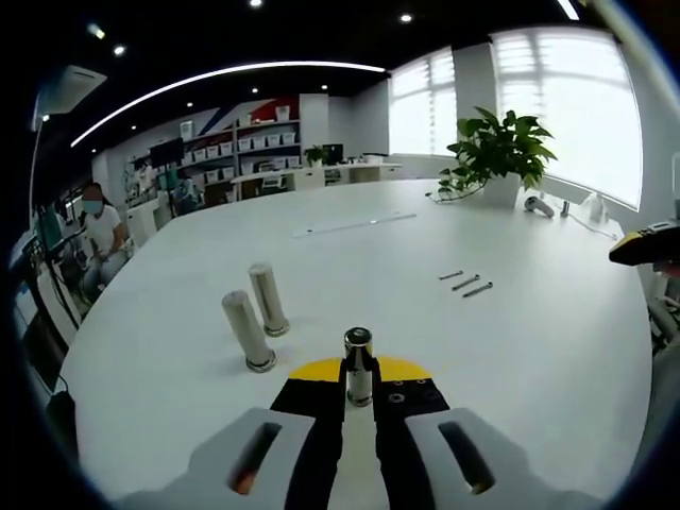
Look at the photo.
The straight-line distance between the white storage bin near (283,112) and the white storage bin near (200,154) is 220.9 cm.
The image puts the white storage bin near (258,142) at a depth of 437.4 cm.
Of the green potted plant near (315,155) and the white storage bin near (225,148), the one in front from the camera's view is the green potted plant.
